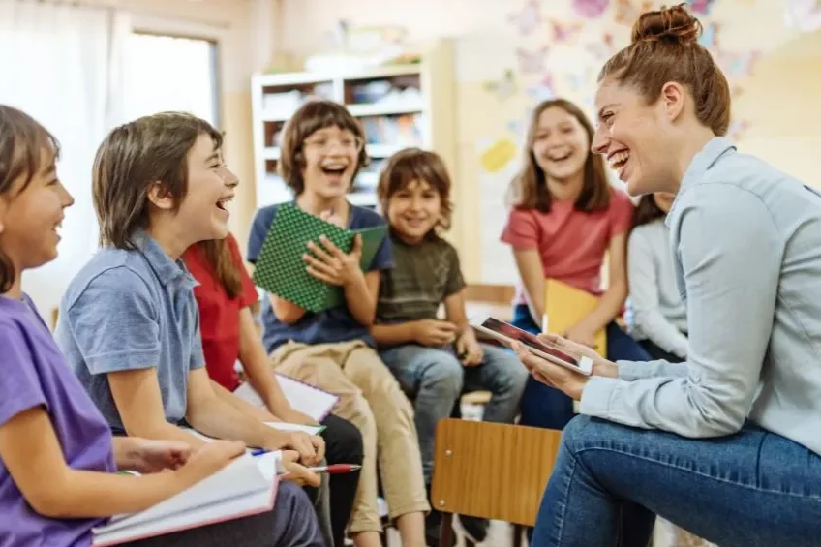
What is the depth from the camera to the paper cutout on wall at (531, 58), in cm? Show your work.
Edges: (515, 54), (547, 54)
Actual size across the line of sight ≈ 15.4 cm
Apparent size = 547 - 515 = 32 px
Focal length ≈ 890 px
Distance = focal length · actual size / apparent size = 890 · 15.4 / 32 = 428.3 cm
